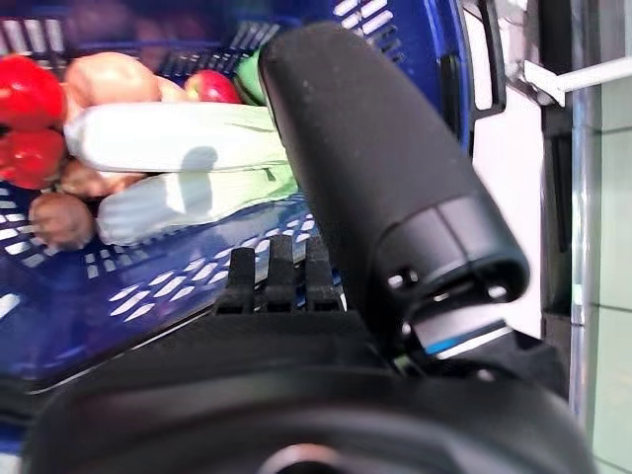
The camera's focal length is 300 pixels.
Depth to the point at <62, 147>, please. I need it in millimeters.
282

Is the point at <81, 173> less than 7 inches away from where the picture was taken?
no

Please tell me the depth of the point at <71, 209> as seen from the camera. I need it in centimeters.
28.0

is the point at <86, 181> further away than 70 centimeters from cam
no

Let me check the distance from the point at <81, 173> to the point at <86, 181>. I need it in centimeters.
0.8

